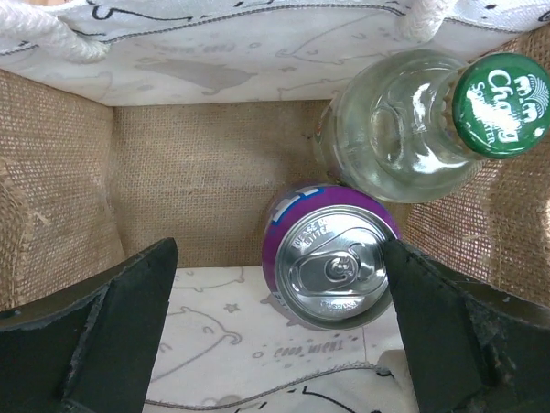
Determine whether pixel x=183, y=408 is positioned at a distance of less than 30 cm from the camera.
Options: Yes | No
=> Yes
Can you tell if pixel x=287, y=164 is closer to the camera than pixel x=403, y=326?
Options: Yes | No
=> No
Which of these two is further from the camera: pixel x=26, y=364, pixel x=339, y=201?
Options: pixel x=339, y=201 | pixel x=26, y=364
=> pixel x=339, y=201
